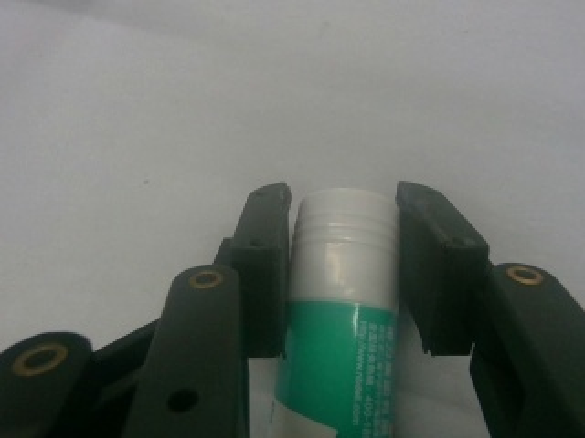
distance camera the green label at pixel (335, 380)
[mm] Roughly 75 mm from the viewpoint.
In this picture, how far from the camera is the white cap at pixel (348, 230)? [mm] Its depth is about 87 mm.
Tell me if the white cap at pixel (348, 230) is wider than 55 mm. no
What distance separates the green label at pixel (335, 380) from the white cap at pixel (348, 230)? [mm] Around 31 mm.
